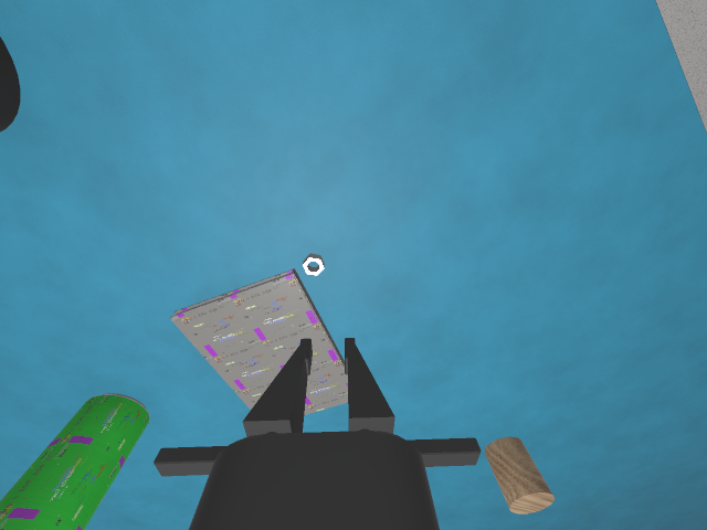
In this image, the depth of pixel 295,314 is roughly 10.1 in.
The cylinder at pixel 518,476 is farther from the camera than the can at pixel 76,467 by 4.4 in.
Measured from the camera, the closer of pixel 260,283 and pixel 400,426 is pixel 260,283.
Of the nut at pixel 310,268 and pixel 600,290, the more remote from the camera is pixel 600,290.
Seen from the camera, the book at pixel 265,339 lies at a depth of 10.6 in.
